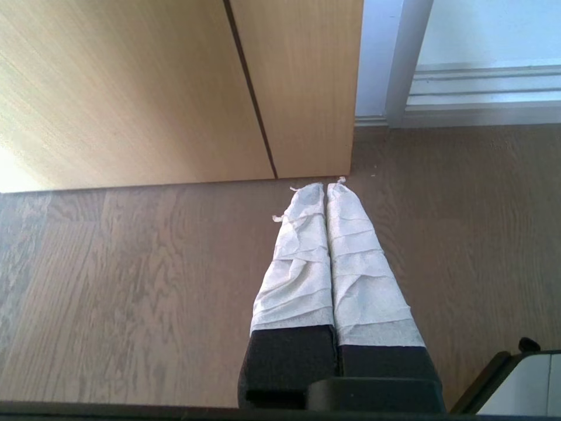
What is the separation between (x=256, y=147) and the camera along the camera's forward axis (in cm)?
71.0

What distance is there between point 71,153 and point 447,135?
2.564 feet

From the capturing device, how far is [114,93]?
569 millimetres

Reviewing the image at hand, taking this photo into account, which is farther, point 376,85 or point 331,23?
point 376,85

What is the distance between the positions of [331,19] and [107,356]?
0.699 metres

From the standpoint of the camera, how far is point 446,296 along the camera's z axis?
0.692 meters

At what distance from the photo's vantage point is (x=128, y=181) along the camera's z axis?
0.830 m

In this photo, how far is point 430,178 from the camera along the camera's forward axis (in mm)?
792

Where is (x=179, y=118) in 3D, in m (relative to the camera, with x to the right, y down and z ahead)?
(-0.166, -0.152, 0.629)

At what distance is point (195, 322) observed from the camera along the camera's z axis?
2.398 feet

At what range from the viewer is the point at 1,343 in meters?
0.759

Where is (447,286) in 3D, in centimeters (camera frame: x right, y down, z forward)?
(31.5, 14.3, 69.8)

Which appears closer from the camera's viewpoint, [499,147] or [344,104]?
[344,104]

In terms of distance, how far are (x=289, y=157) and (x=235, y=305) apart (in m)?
0.309

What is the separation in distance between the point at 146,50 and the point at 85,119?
210mm

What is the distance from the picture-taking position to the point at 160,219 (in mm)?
830

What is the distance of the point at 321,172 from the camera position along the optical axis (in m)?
0.800

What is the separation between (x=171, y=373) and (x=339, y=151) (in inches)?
20.67

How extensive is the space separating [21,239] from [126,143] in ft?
1.265

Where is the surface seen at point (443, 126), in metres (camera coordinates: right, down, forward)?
(0.367, -0.189, 0.838)
